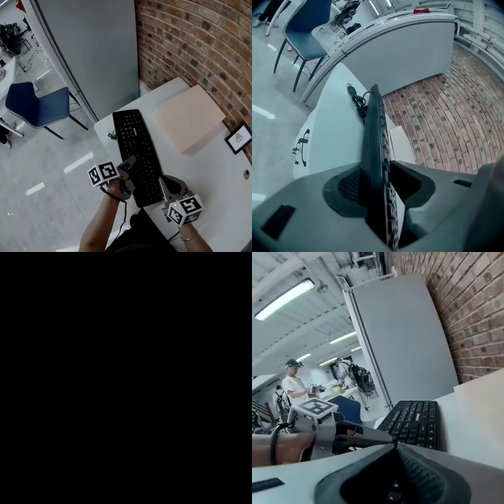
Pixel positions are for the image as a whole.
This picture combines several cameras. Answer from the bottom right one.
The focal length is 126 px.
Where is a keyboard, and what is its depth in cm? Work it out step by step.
Position in the image: (413, 419)
Opposite edges: (381, 422), (439, 425)
Size in the image = √((439 - 381)² + (425 - 422)²) = 58 px
Real size ≈ 14.9 cm
Distance = focal length · real size / size in the image = 126 · 14.9 / 58 = 32.4 cm
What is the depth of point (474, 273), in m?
0.410
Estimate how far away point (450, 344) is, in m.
0.913
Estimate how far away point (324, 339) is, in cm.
368.2
